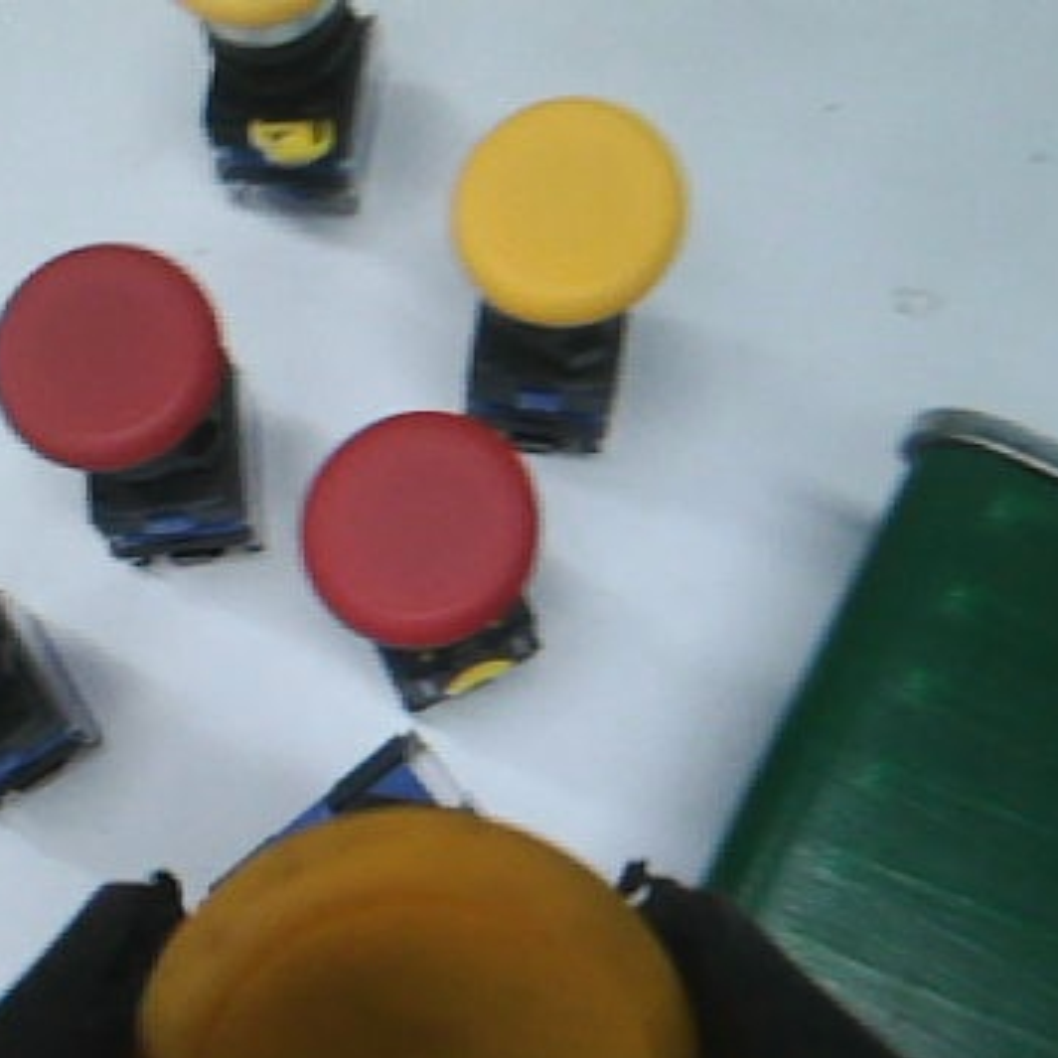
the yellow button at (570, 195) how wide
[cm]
3.7 cm.
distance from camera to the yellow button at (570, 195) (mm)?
236 mm.
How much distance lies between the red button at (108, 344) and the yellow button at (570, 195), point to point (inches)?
3.1 in.
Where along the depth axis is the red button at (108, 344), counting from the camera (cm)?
23.7 cm.
